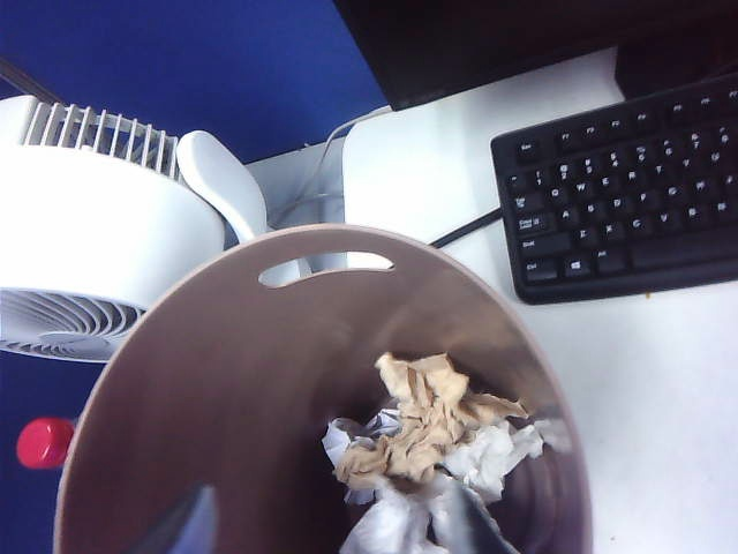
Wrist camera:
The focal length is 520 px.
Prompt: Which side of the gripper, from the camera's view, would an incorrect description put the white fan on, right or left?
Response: right

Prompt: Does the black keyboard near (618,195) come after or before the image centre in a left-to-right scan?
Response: after

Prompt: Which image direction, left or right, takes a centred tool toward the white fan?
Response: left

